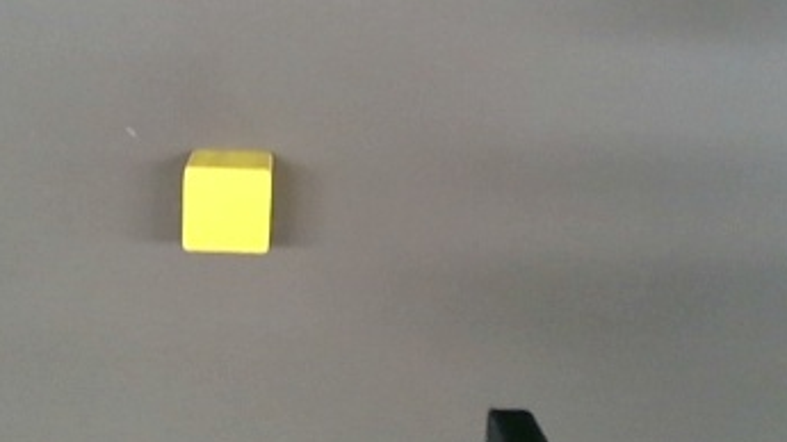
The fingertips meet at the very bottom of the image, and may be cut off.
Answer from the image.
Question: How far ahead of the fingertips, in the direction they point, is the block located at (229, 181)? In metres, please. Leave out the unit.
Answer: 0.334

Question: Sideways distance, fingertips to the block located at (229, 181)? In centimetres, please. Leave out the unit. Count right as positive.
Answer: -2.2

